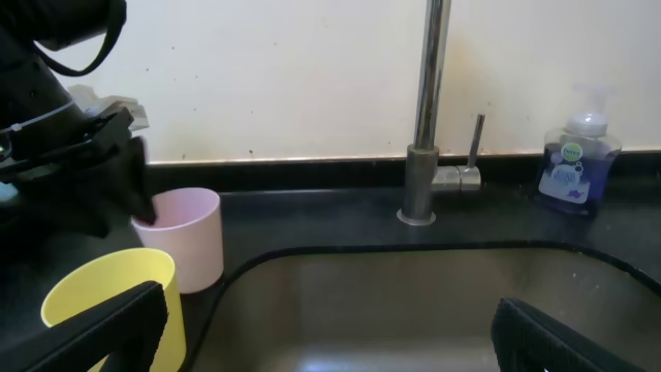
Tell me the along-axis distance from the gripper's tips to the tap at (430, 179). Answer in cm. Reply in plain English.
Along where the gripper points, the separation between its tips and the tap at (430, 179) is 24.1 centimetres.
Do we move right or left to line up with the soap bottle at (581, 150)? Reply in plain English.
Aligning the TCP with the soap bottle at (581, 150) requires a shift to the right.
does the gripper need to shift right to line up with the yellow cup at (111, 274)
no
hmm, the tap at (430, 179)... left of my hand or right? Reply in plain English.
Horizontally, the tap at (430, 179) is offset from the gripper to the right.
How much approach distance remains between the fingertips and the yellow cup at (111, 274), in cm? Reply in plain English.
The axial distance from the jaws to the yellow cup at (111, 274) is 9.1 centimetres.
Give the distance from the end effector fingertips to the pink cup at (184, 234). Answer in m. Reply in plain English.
The gap from the gripper tips to the pink cup at (184, 234) is around 0.214 metres.
